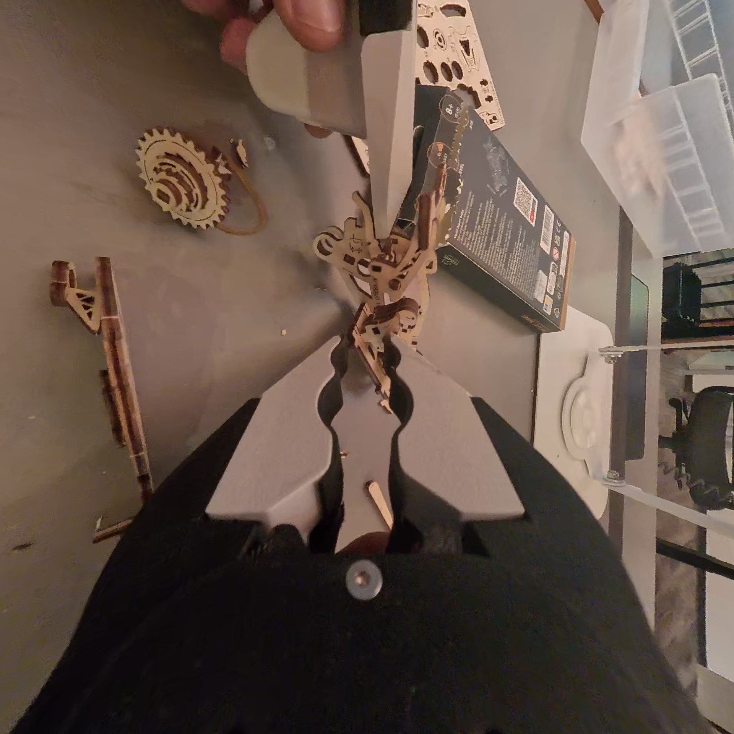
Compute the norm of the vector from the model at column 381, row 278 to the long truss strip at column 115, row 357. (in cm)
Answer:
roughly 10.1 centimetres
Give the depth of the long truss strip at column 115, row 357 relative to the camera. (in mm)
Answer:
roughly 94 millimetres
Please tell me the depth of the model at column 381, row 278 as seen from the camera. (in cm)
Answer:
roughly 13.7 centimetres
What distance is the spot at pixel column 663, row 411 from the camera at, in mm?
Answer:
roughly 2587 millimetres
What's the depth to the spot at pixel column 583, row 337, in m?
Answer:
roughly 0.337 metres
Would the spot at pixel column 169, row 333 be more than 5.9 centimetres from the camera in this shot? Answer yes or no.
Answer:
yes
